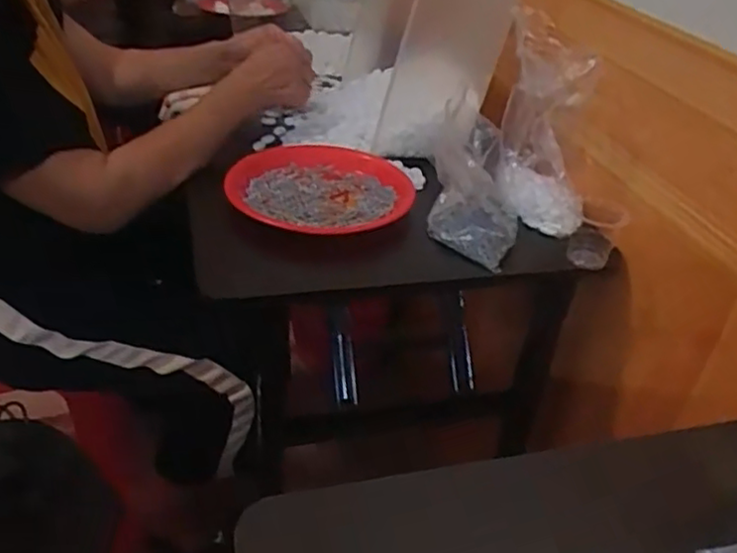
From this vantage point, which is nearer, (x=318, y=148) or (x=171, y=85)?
(x=318, y=148)

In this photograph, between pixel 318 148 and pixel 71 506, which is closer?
pixel 71 506

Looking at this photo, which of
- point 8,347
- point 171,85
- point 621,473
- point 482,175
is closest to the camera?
point 621,473

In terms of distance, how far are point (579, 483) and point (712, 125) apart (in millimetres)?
397

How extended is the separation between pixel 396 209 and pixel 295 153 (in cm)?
22.0

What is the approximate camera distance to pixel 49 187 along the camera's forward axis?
863 millimetres

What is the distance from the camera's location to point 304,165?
99.0cm

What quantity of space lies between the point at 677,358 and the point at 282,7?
49.55 inches

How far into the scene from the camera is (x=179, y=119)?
3.508 ft

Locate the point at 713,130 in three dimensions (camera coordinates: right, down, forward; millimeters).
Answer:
(358, -152, 717)

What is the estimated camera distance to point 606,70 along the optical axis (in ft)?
2.668

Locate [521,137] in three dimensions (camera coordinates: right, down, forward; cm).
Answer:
(19.8, -18.0, 89.6)

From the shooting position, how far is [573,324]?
91.5 centimetres

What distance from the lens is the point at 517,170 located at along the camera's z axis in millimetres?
934

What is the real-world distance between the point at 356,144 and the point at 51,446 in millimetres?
595

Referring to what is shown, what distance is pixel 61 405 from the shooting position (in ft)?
3.753

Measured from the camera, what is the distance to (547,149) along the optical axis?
930mm

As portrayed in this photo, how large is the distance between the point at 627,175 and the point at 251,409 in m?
0.602

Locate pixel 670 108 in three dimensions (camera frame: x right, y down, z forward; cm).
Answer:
(33.1, -18.4, 75.9)

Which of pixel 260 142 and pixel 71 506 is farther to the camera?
pixel 260 142

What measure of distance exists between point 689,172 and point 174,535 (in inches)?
42.75

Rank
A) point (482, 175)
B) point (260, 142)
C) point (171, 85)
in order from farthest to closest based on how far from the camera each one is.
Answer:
1. point (171, 85)
2. point (260, 142)
3. point (482, 175)

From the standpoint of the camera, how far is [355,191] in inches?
37.18
